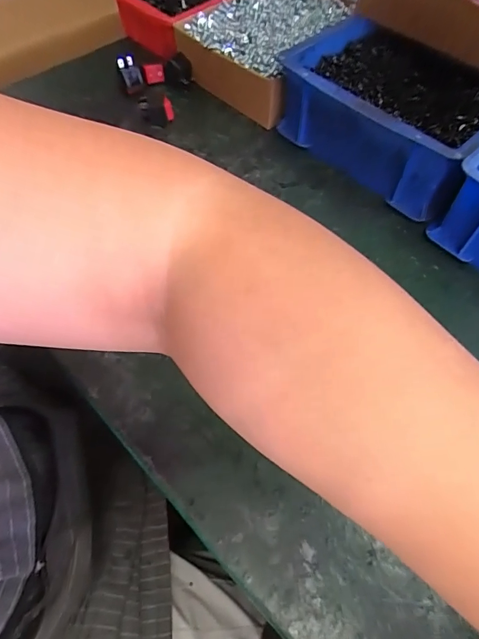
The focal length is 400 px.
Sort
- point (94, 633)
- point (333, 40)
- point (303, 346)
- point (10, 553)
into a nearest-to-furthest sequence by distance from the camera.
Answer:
point (303, 346) → point (10, 553) → point (94, 633) → point (333, 40)

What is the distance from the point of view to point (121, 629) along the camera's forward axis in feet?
1.219

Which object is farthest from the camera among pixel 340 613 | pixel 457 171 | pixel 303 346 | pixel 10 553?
pixel 457 171

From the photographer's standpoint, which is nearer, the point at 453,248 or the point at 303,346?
the point at 303,346

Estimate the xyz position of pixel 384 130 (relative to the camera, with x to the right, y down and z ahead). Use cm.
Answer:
(12.6, -16.4, 34.0)

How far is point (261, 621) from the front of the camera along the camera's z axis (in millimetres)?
421

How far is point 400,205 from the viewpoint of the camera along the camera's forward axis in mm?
385

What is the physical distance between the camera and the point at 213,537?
10.30 inches

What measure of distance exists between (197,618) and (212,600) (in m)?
0.024

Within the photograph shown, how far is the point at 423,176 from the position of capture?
1.171ft

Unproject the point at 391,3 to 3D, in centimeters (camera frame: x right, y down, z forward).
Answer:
(15.1, -31.2, 38.3)

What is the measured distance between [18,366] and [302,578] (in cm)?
33.7

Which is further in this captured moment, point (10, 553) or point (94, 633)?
point (94, 633)

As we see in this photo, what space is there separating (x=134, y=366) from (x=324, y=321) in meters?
0.235

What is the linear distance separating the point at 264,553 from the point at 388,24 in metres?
0.497

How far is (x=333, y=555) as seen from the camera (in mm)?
255

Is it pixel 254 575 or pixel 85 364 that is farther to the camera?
pixel 85 364

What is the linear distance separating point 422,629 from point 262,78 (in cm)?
48.1

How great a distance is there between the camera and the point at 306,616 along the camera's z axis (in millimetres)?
244

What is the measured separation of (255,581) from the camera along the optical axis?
252 mm

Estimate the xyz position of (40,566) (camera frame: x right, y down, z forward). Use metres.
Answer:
(-0.148, 0.184, 0.314)

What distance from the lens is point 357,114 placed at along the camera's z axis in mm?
348

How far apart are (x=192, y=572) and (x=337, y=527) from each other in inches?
10.18
